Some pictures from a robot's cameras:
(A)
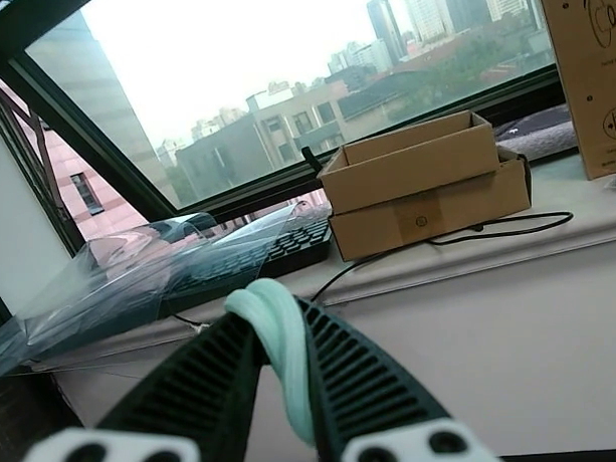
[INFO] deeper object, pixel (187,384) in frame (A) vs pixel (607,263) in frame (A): Pixel (607,263) in frame (A)
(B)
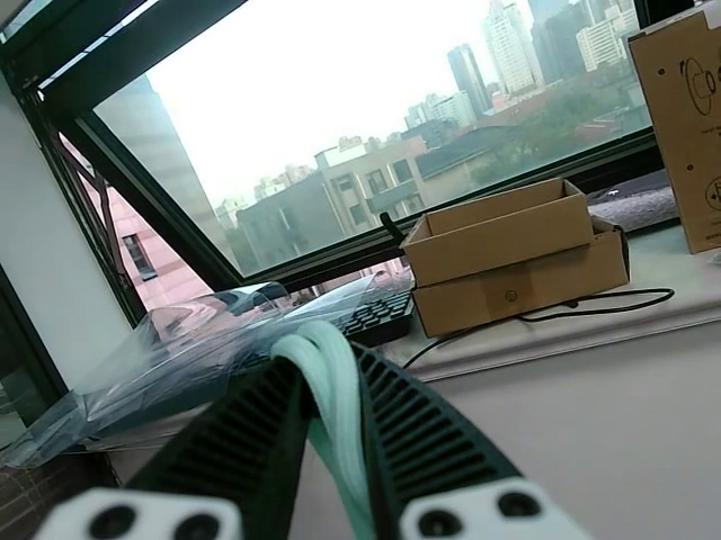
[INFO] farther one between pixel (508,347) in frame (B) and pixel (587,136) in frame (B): Pixel (587,136) in frame (B)
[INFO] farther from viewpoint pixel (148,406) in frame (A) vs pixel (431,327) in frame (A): Pixel (431,327) in frame (A)
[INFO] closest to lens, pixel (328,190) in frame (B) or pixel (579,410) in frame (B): Pixel (579,410) in frame (B)
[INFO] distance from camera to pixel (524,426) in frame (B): 44.7 cm
